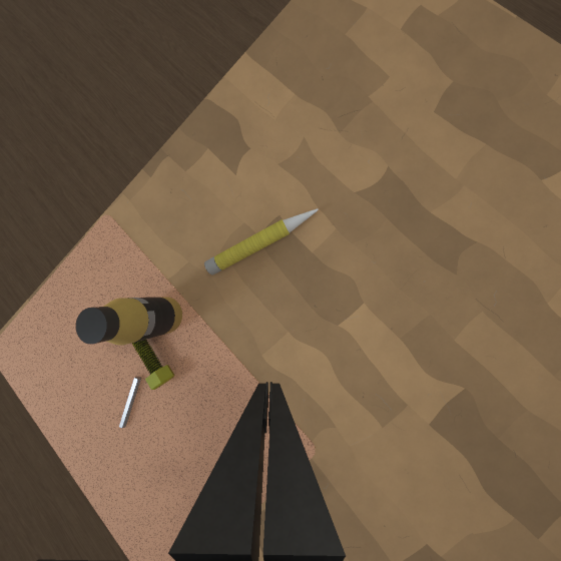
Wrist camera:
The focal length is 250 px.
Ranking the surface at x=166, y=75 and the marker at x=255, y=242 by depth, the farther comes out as the surface at x=166, y=75.
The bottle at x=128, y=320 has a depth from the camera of 0.219 metres.
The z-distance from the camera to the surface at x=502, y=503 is 0.229 metres.
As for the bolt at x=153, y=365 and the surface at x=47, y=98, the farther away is the surface at x=47, y=98.
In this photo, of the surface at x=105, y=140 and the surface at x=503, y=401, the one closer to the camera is the surface at x=503, y=401.
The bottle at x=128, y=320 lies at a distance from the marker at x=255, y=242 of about 0.139 metres.
